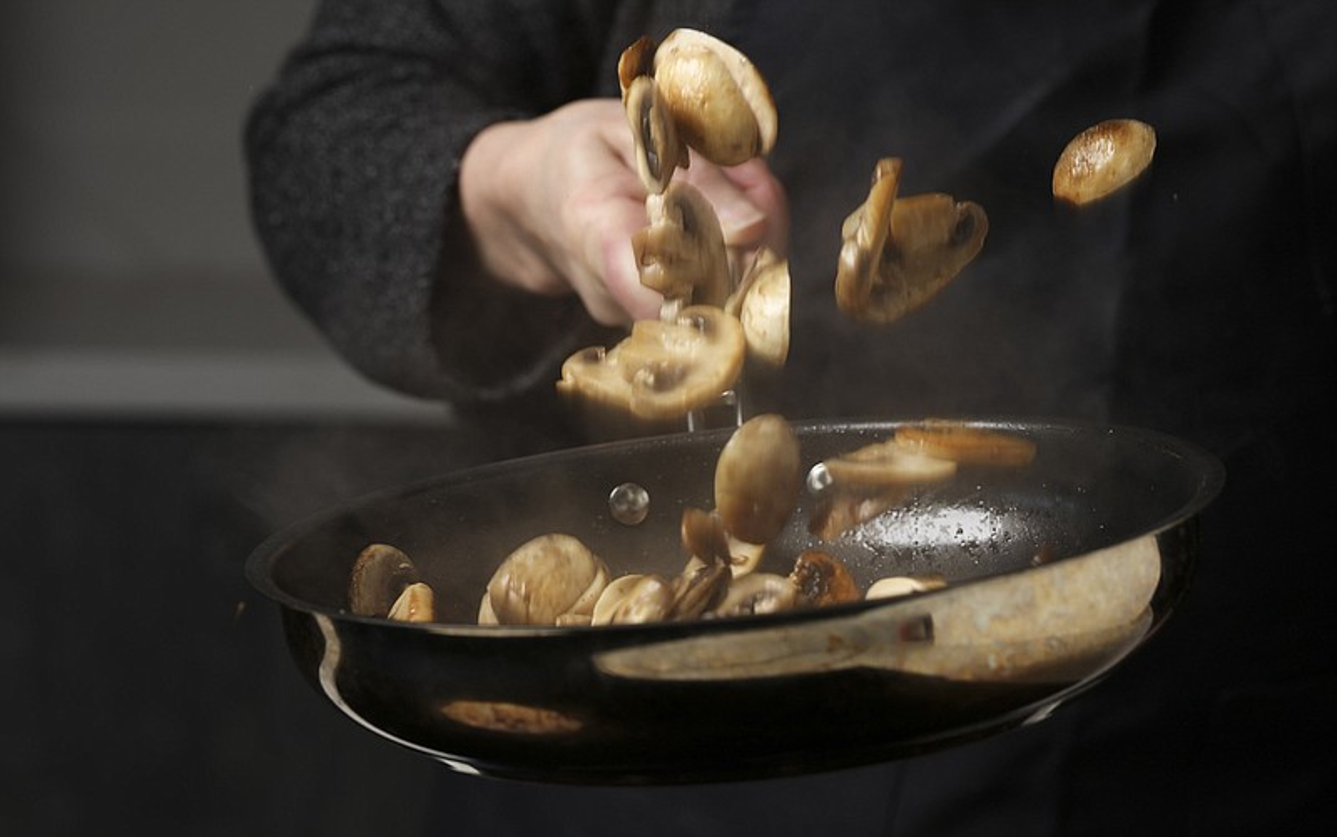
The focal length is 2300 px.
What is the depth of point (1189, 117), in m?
0.85
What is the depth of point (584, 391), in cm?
65.4
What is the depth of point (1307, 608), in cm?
88.5
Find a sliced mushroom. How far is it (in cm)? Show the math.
Pixel: (659, 366)
Endpoints: (560, 393), (742, 343)
Size in pixels = √((742 - 560)² + (393 - 343)²) = 189 px
Physical size ≈ 5.3 cm
Distance from the camera = focal length · physical size / size in pixels = 2300 · 5.3 / 189 = 64.5 cm
